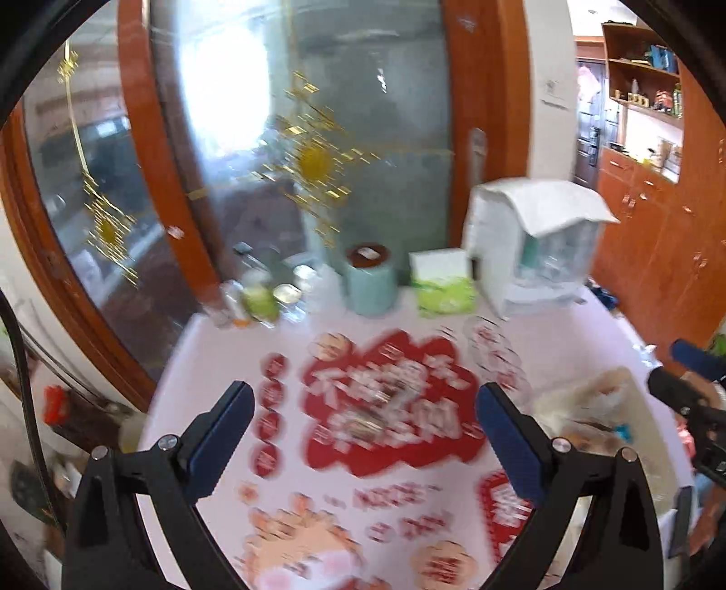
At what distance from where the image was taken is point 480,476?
1.107 feet

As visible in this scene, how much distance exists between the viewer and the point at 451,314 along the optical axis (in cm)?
59.9

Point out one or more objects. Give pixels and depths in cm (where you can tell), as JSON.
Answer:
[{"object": "teal canister", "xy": [369, 282], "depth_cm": 56.3}, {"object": "green tissue box", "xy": [445, 286], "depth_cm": 57.3}, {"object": "small clear-wrapped snack", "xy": [386, 400]}, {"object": "white lidded organiser", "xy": [536, 250], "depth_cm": 45.1}, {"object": "white bin", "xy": [645, 477]}]

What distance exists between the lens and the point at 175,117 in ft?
1.266

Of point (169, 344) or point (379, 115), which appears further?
point (169, 344)

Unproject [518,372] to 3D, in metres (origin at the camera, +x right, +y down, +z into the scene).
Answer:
(0.300, 0.125, 0.463)

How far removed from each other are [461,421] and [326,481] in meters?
0.237

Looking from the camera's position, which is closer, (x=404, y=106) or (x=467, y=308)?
(x=404, y=106)

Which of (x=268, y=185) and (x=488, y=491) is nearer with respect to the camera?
(x=488, y=491)

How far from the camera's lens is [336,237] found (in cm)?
62.6

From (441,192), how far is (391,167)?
130 millimetres

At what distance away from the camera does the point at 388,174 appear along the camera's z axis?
0.543 metres

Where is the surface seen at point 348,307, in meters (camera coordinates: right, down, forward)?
(-0.029, -0.001, 0.643)

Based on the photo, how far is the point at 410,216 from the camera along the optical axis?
2.004 feet

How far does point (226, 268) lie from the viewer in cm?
64.3

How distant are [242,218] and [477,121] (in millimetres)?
556

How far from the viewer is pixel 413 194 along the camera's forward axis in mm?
577

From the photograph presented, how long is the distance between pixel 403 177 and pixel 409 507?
60.8cm
